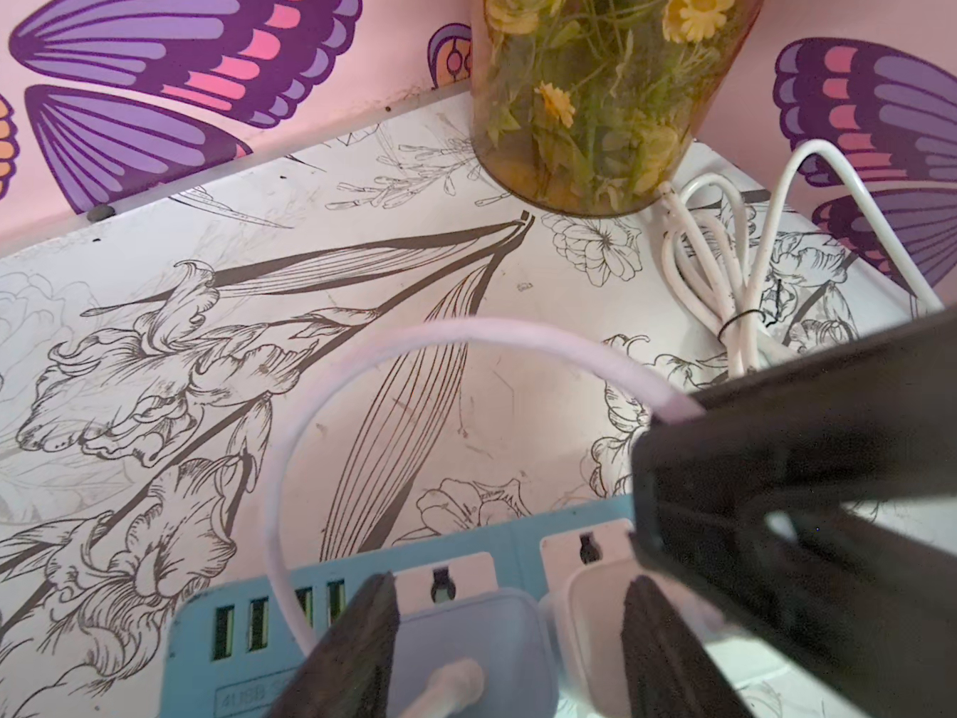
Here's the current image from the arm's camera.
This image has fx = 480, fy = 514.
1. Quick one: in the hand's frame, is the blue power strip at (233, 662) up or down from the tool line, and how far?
2.0 in down.
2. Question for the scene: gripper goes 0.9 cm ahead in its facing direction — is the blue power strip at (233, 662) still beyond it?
Yes
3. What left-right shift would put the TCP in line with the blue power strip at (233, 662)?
3.1 in left.
